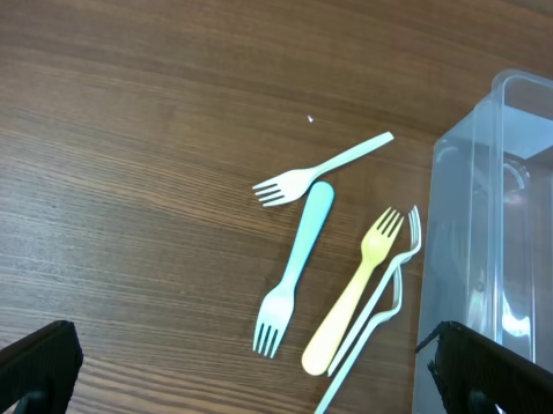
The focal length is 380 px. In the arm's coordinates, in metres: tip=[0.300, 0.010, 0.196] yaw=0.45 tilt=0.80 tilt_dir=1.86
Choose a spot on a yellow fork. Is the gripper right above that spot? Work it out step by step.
Yellow fork: at (381, 235)
Spot straight below the gripper: (210, 336)
Error right in the picture ≈ 0.148 m
Error up in the picture ≈ 0.088 m
Picture right, in the arm's axes = (cos(yaw), sin(yaw)) = (cos(0.45), sin(0.45)) = (0.900, 0.435)
Picture up, in the arm's axes = (-sin(yaw), cos(yaw)) = (-0.435, 0.900)
Move = error right × picture right + error up × picture up = 0.148 × (0.900, 0.435) + 0.088 × (-0.435, 0.900) = (0.095, 0.144) m
Target = tip + move = (0.300, 0.010) + (0.095, 0.144) = (0.395, 0.154) m
Distance to move = √(0.095² + 0.144²) = 0.173 m
Lined up (within 0.02 m)? 0.173 ≥ 0.02, so no
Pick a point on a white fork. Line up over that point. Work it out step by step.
White fork: at (284, 189)
Spot straight below the gripper: (210, 336)
Error right in the picture ≈ 0.059 m
Error up in the picture ≈ 0.126 m
Picture right, in the arm's axes = (cos(yaw), sin(yaw)) = (cos(0.45), sin(0.45)) = (0.900, 0.435)
Picture up, in the arm's axes = (-sin(yaw), cos(yaw)) = (-0.435, 0.900)
Move = error right × picture right + error up × picture up = 0.059 × (0.900, 0.435) + 0.126 × (-0.435, 0.900) = (-0.002, 0.139) m
Target = tip + move = (0.300, 0.010) + (-0.002, 0.139) = (0.298, 0.149) m
Distance to move = √((-0.002)² + 0.139²) = 0.139 m
Lined up already (within 0.02 m)? 0.139 ≥ 0.02, so no
